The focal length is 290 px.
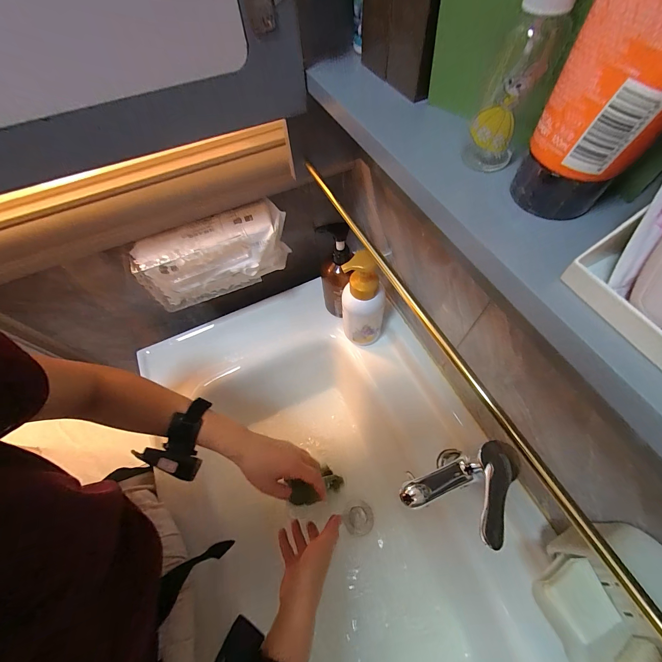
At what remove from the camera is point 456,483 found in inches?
14.18

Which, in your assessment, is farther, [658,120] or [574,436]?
[574,436]

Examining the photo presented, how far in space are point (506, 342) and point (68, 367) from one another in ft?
1.628

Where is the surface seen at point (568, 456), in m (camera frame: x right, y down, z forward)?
(0.254, 0.134, 0.314)

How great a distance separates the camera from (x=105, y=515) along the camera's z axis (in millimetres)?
306

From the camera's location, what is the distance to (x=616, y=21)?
126 millimetres

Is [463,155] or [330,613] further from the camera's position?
[330,613]

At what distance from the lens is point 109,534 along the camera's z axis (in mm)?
303

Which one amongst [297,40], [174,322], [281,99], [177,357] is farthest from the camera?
[174,322]

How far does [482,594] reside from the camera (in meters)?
0.474

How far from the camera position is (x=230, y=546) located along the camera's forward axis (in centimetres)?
43.3

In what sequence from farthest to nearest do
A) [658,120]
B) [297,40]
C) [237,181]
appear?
[237,181]
[297,40]
[658,120]

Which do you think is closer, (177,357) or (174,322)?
(177,357)

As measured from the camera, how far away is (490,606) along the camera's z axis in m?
0.463

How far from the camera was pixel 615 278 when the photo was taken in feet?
0.469

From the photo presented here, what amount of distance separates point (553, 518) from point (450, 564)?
0.682ft

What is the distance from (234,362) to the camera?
0.617 meters

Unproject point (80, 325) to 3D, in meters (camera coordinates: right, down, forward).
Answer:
(-0.483, -0.010, 0.567)

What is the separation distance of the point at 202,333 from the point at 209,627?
45.7 cm

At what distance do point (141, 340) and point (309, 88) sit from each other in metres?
0.606

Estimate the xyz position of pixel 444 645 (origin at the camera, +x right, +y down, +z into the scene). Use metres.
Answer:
(0.176, 0.488, 0.456)

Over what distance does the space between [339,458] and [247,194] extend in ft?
1.704

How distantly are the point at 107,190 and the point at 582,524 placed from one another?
0.594 metres
